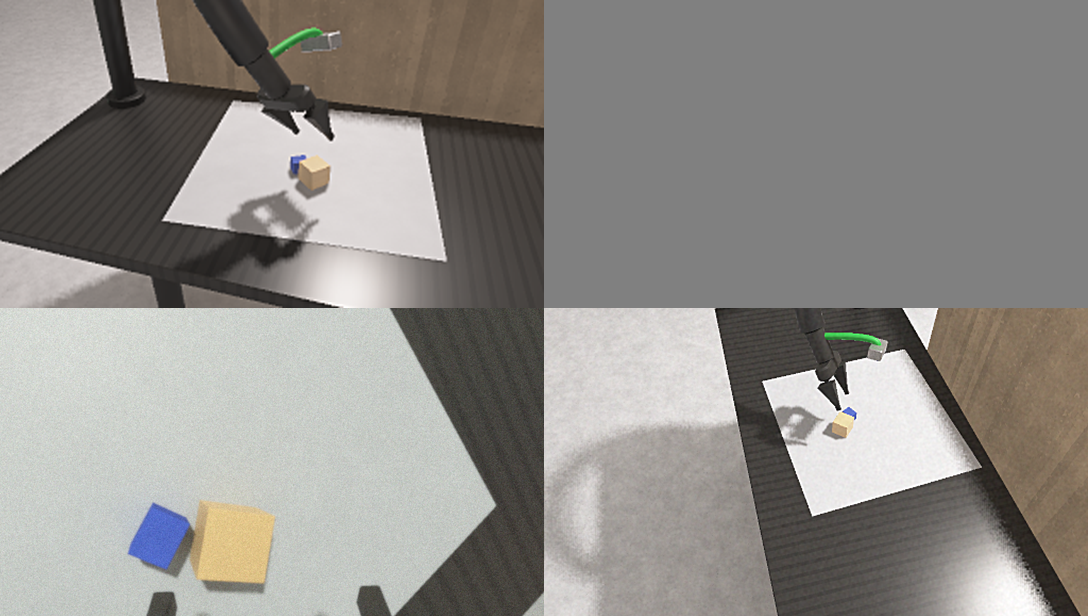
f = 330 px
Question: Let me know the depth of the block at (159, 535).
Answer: about 18.3 cm

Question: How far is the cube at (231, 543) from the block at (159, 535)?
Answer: about 4.1 cm

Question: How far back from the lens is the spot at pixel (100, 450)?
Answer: about 19.5 cm

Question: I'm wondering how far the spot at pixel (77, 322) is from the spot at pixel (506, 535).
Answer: about 39.0 cm

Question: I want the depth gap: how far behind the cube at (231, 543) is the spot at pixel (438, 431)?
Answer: about 10.2 cm

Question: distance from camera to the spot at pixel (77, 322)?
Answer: about 19.1 cm

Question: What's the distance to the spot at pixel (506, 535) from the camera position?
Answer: about 31.6 cm

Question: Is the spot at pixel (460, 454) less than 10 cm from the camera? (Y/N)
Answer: N

